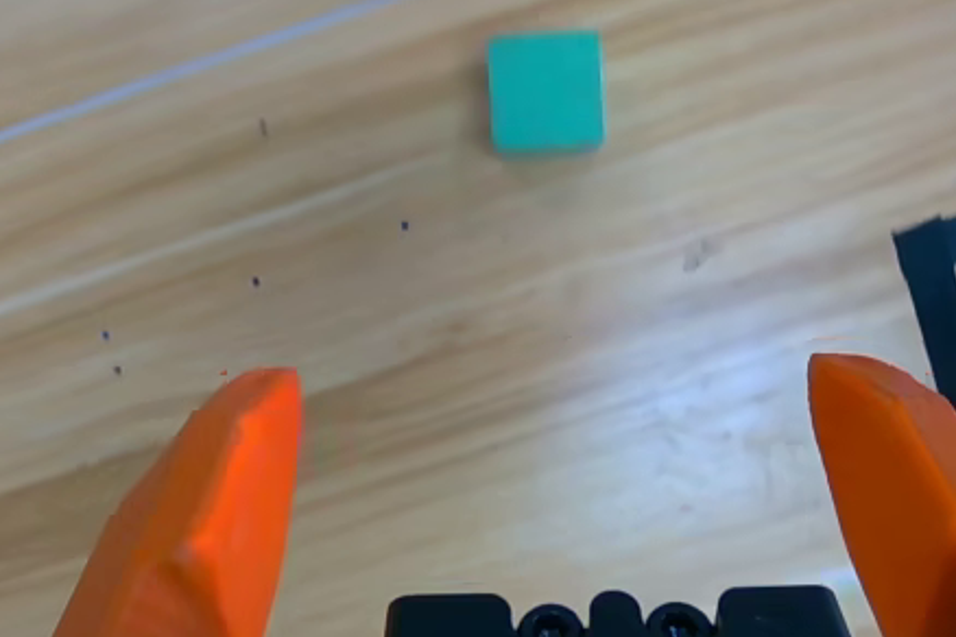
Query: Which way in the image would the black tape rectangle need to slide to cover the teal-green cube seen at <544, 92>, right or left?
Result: Left
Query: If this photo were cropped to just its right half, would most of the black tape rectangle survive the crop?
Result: Yes
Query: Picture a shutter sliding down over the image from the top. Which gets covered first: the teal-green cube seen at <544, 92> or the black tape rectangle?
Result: The teal-green cube
